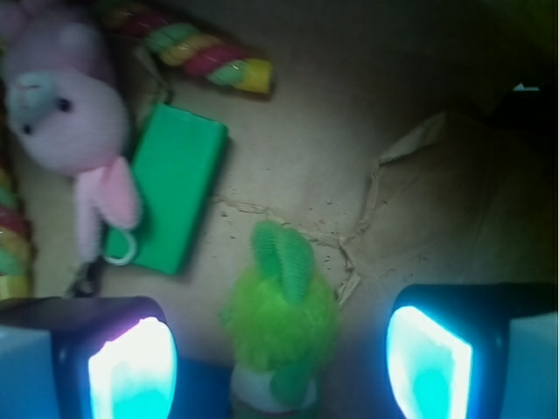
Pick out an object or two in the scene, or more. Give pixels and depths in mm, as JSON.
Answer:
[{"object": "green animal", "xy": [279, 305], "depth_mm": 96}]

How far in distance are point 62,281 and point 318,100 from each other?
0.14 metres

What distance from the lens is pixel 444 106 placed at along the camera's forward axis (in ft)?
0.40

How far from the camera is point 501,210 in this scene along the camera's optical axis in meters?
0.12

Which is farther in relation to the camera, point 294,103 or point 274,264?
point 294,103

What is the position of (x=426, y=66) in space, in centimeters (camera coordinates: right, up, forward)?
(6.9, 6.2, 11.7)

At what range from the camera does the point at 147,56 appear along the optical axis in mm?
118

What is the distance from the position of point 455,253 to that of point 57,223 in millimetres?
178

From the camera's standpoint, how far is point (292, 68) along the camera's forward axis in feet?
0.42

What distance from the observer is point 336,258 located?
0.13 metres

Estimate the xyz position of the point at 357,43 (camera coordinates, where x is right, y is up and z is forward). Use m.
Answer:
(0.039, 0.072, 0.119)

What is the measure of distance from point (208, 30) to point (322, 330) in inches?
5.11

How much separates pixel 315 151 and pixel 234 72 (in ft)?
0.16

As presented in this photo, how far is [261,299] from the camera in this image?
0.10 metres

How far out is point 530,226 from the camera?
0.356 feet

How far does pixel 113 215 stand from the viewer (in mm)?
100
